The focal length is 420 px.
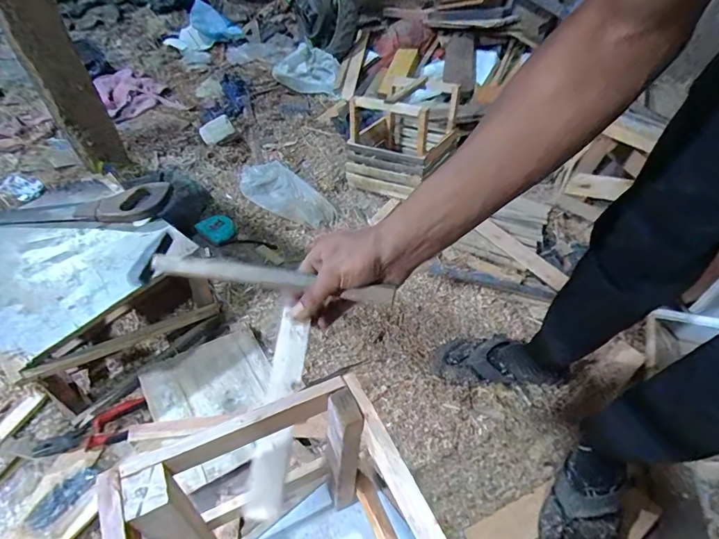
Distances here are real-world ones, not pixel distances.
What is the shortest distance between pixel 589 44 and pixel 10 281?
819 millimetres

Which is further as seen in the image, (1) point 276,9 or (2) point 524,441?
(1) point 276,9

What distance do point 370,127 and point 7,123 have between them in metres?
1.065

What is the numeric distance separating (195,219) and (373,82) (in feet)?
2.755

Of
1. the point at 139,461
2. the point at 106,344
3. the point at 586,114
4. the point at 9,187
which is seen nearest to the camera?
the point at 139,461

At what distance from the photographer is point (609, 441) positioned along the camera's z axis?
58.4 cm

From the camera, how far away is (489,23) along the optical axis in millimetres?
1568

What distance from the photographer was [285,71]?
1.552m

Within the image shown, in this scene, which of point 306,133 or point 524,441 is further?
point 306,133

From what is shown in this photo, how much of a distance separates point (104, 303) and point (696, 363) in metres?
0.829

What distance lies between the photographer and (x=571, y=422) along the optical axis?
808 mm

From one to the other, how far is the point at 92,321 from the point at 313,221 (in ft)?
1.864

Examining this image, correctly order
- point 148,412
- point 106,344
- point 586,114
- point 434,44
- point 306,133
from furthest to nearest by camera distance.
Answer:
point 434,44 → point 306,133 → point 148,412 → point 106,344 → point 586,114

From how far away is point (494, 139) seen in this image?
35.6cm

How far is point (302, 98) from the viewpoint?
152.4 centimetres

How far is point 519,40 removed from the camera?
1.554m

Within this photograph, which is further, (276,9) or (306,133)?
(276,9)

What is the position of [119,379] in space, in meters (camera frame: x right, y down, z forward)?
(-0.445, 0.204, 0.785)

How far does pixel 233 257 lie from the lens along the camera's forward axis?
0.983m

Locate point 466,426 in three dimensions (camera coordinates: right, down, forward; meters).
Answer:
(0.197, 0.291, 0.784)

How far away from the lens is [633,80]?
0.324 m

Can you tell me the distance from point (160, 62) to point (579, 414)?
1.681 m

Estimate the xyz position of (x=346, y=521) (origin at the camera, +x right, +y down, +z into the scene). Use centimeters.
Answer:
(-1.3, 24.8, 41.8)
